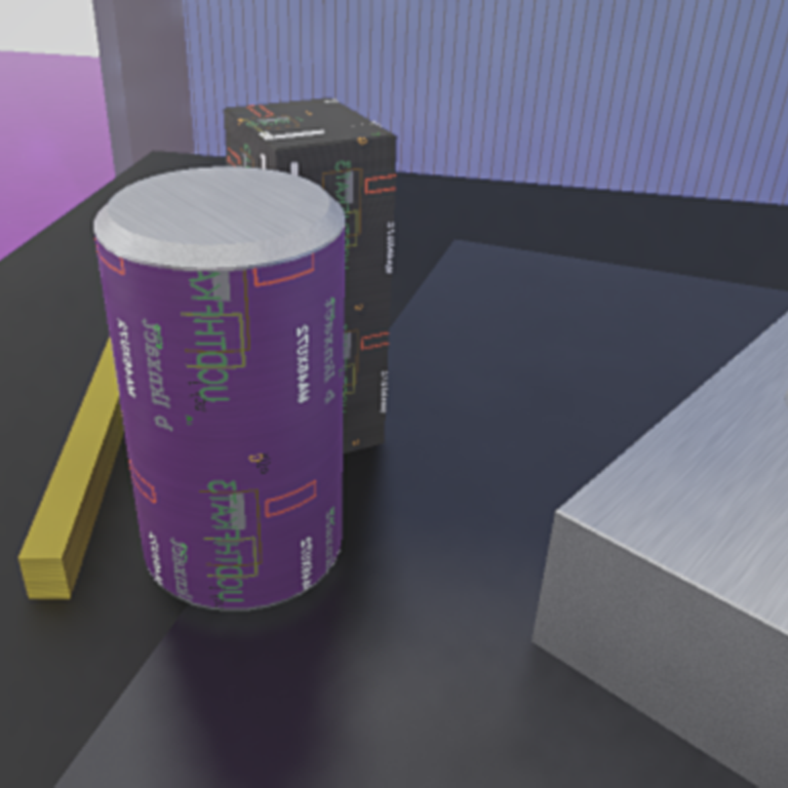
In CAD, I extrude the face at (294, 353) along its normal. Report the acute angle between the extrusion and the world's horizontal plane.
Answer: roughly 0°
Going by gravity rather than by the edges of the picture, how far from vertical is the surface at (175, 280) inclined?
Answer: roughly 0°
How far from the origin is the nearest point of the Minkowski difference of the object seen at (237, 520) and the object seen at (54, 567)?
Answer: roughly 2.1 centimeters
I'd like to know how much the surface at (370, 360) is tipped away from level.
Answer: roughly 90°
